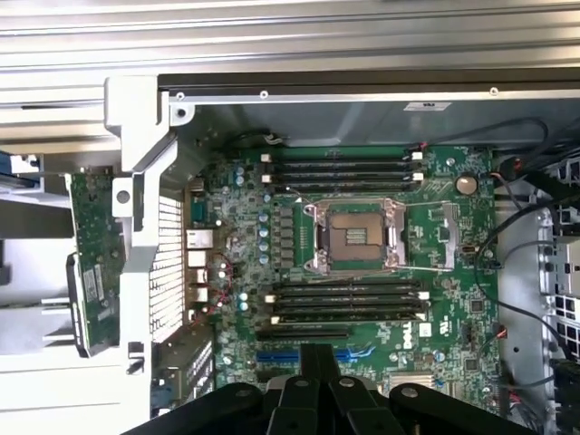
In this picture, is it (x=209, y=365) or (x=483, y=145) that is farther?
(x=483, y=145)

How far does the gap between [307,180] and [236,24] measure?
19.1cm

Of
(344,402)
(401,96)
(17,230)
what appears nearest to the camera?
(344,402)

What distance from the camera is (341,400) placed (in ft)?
0.32

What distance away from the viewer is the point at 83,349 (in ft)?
0.98

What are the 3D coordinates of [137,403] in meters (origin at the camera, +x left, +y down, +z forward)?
(0.088, 0.105, 0.204)

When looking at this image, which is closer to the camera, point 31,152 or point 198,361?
point 198,361

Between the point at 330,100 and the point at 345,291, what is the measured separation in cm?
20.3

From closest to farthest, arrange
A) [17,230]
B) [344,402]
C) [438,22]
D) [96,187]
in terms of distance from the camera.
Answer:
[344,402] < [17,230] < [96,187] < [438,22]

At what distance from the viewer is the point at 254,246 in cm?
35.8

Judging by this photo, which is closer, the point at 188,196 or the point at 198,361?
the point at 198,361

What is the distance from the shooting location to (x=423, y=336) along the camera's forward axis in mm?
354

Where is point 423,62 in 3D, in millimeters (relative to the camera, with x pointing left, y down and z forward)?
(-148, -175, 390)

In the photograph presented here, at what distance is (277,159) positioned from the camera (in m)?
0.36

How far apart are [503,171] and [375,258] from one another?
0.15 metres

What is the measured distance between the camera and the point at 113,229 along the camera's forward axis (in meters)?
0.34

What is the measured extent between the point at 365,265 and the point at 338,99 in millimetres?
191

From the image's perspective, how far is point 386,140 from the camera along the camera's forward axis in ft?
1.12

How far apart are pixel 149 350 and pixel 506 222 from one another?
0.30 metres

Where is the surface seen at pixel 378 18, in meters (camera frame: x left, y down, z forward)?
(-0.099, -0.225, 0.391)

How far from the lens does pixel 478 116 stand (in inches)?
10.31

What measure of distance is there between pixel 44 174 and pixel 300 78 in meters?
0.25

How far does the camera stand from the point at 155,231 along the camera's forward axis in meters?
0.22
